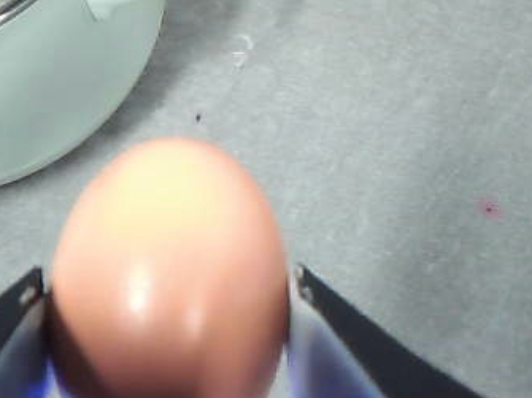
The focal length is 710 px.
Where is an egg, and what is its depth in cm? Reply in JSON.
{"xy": [167, 321], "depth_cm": 10.5}
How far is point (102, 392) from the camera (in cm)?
10.8
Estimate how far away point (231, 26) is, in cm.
43.2
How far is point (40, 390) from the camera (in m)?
0.119
